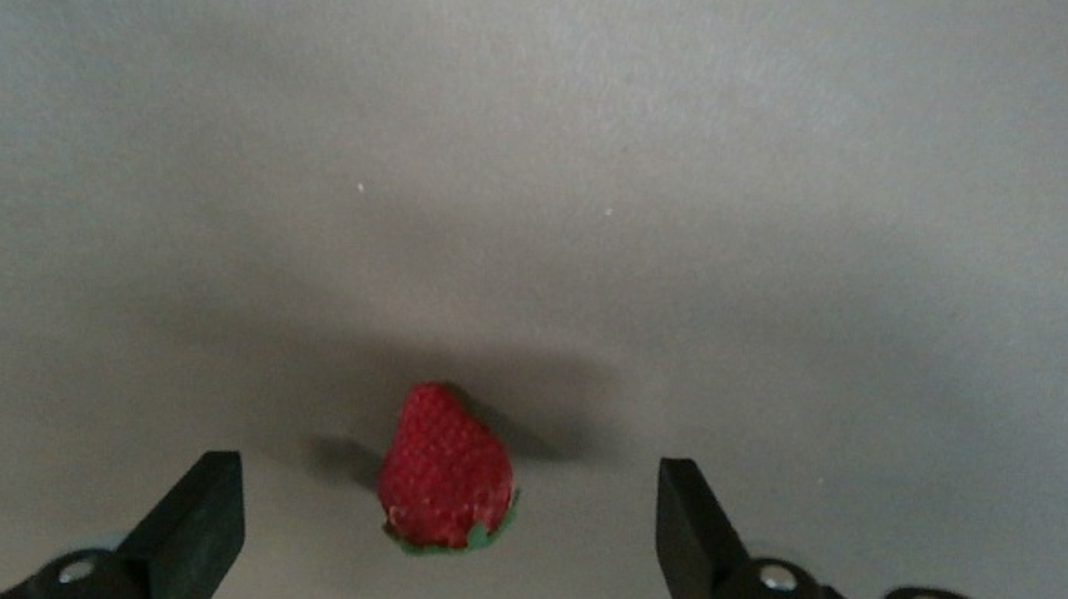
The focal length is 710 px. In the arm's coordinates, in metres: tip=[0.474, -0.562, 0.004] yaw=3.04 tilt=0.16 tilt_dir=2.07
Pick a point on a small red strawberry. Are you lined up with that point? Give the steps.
Small red strawberry: at (447, 477)
Spot straight below the gripper: (451, 496)
Gap right in the picture ≈ -0.001 m
Gap up in the picture ≈ 0.011 m
Picture right, in the arm's axes = (cos(yaw), sin(yaw)) = (cos(3.04), sin(3.04)) = (-0.995, 0.101)
Picture up, in the arm's axes = (-sin(yaw), cos(yaw)) = (-0.101, -0.995)
Move = gap right × picture right + gap up × picture up = -0.001 × (-0.995, 0.101) + 0.011 × (-0.101, -0.995) = (0.000, -0.011) m
Goal = tip + move = (0.474, -0.562) + (0.000, -0.011) = (0.474, -0.573) m
Length of the move = √(0.000² + (-0.011)²) = 0.011 m
Lined up (within 0.02 m)? 0.011 < 0.02, so yes
